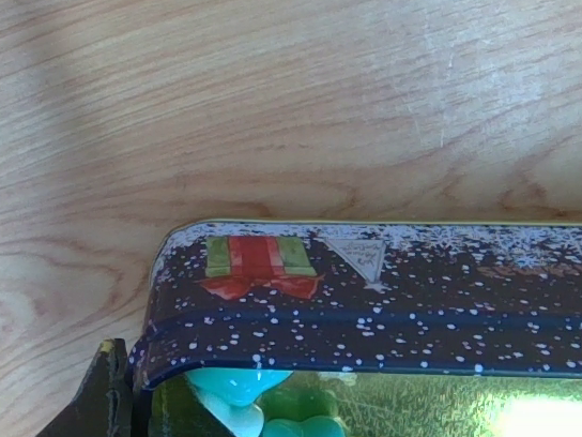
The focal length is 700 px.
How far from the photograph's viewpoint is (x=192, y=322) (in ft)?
0.363

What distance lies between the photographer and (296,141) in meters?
0.149

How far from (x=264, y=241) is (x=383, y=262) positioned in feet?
0.074

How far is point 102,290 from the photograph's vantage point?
6.07 inches

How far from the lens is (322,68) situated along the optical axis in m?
0.145

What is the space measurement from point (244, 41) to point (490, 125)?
2.09 inches

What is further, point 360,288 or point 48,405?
point 48,405

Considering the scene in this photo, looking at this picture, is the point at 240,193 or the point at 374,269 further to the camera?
the point at 240,193

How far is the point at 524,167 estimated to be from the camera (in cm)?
15.8

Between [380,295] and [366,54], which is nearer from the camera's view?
[380,295]

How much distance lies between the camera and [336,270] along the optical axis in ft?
0.419

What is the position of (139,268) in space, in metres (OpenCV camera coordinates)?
(-0.034, 0.011, 0.154)

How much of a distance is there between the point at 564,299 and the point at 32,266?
0.345ft

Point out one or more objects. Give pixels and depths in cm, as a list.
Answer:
- speckled wall (480, 305): 12.0 cm

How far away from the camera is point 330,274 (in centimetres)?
12.6

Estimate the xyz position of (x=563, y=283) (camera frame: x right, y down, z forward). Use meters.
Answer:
(0.045, 0.011, 0.129)

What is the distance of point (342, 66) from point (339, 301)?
0.052 meters

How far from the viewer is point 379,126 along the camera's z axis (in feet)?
0.494
